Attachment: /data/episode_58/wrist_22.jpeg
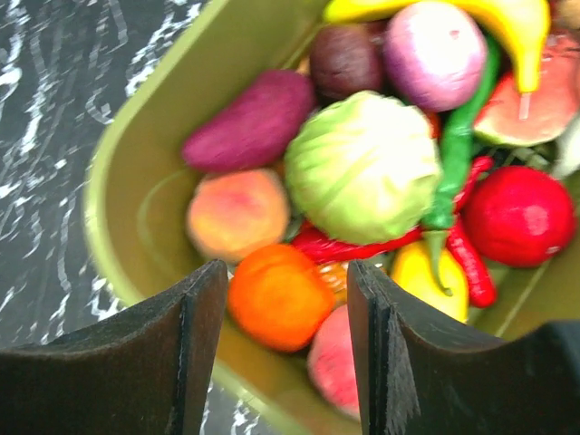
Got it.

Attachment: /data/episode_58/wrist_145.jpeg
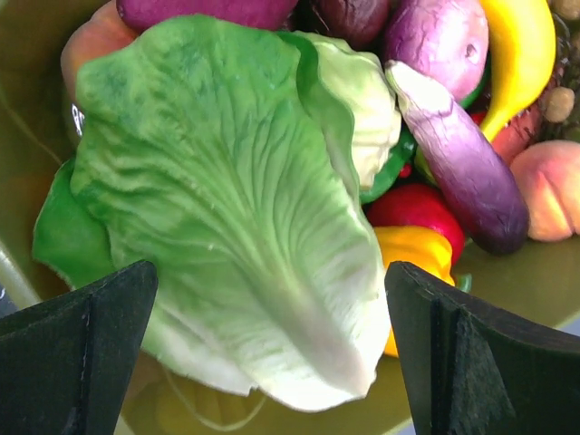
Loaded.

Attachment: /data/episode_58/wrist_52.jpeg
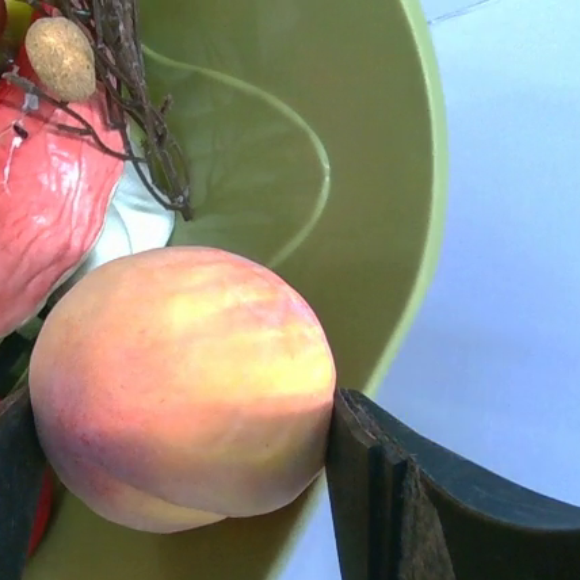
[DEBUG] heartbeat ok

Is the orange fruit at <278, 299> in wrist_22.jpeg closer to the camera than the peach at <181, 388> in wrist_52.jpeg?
No.

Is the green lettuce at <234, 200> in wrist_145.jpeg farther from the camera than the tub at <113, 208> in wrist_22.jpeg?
No.

